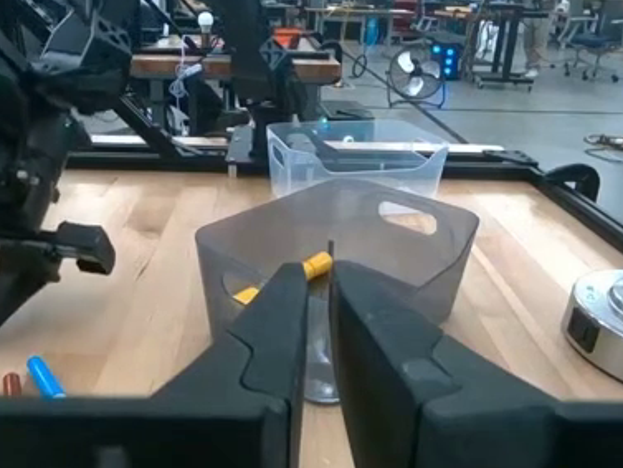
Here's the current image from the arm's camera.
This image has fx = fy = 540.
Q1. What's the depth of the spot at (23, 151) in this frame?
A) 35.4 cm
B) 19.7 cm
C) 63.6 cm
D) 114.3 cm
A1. A)

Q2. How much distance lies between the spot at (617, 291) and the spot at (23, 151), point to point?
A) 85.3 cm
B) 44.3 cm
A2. B)

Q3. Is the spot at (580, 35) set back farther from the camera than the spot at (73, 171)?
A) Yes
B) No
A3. A)

